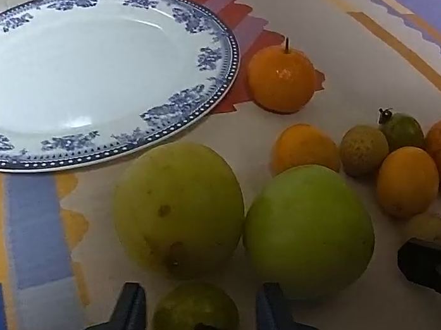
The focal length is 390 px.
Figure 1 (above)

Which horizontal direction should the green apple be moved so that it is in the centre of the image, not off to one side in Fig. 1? Left.
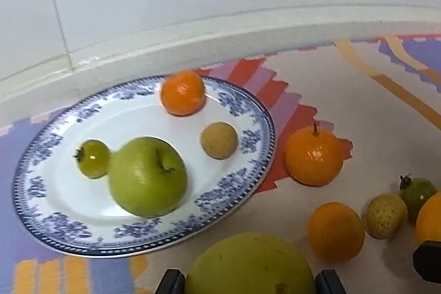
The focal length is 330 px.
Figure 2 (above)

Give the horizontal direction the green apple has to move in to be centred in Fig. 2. Right.
